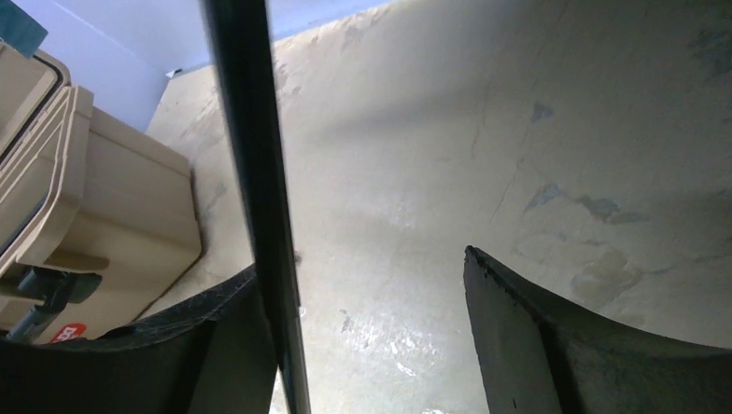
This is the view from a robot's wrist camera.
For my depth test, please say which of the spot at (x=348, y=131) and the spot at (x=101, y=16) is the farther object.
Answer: spot at (x=101, y=16)
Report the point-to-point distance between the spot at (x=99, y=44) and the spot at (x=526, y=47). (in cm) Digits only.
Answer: 83.7
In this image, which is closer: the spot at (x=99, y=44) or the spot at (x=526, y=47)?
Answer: spot at (x=526, y=47)
